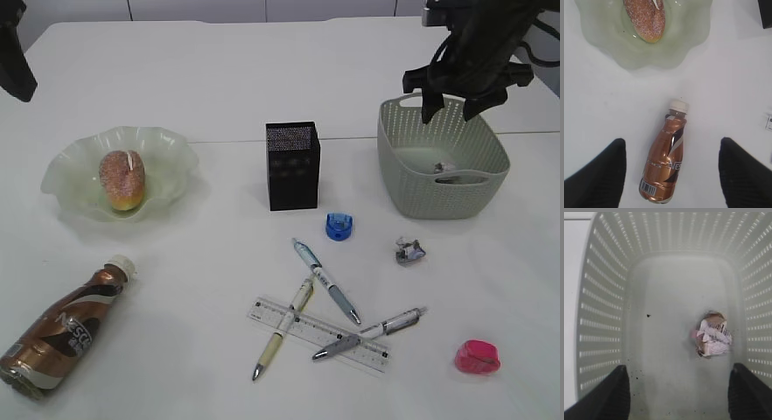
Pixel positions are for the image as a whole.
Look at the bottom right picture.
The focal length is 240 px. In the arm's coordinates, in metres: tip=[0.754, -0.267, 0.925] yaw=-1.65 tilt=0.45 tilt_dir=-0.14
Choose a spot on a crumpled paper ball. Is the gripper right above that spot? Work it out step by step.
Crumpled paper ball: pixel (713, 335)
Spot straight below the gripper: (671, 348)
Offset right in the image ≈ 0.041 m
Offset up in the image ≈ 0.014 m
Image right, in the arm's axes = (cos(yaw), sin(yaw)) = (cos(-1.65), sin(-1.65)) = (-0.079, -0.997)
Image up, in the arm's axes = (-sin(yaw), cos(yaw)) = (0.997, -0.079)
Move = offset right * image right + offset up * image up = 0.041 * (-0.079, -0.997) + 0.014 * (0.997, -0.079) = (0.011, -0.042) m
Goal = tip + move = (0.754, -0.267) + (0.011, -0.042) = (0.765, -0.309) m
Length of the move = sqrt(0.011^2 + (-0.042)^2) = 0.043 m
Lined up (within 0.02 m)? 0.043 >= 0.02, so no
